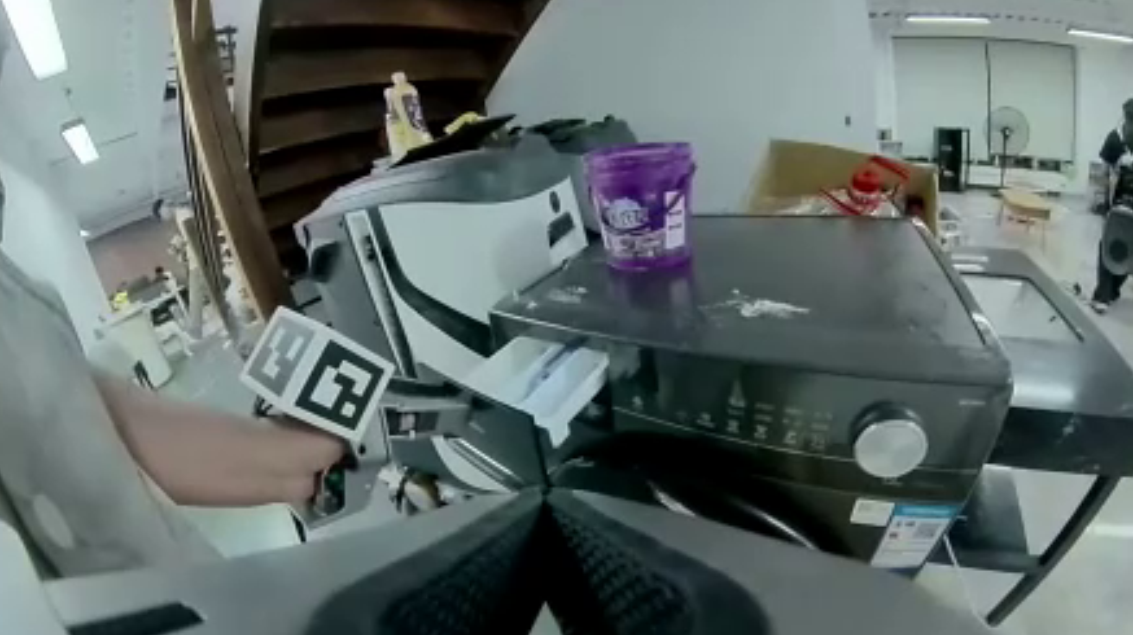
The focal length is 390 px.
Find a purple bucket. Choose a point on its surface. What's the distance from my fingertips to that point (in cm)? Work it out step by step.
Where the fingertips would meet: pixel (520, 487), depth ~ 10.7 cm
Purple bucket: pixel (636, 182), depth ~ 52.7 cm
Ahead = object depth - fingertip depth = 52.7 - 10.7 = 42.0 cm
Right of the fingertips ~ 13.7 cm
Down from the fingertips ~ -22.5 cm
Straight-line distance = sqrt(ahead**2 + right**2 + down**2) = sqrt(42.0**2 + 13.7**2 + (-22.5)**2) = 49.6 cm
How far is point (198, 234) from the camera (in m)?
2.422
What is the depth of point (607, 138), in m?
1.396
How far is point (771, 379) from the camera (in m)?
0.324
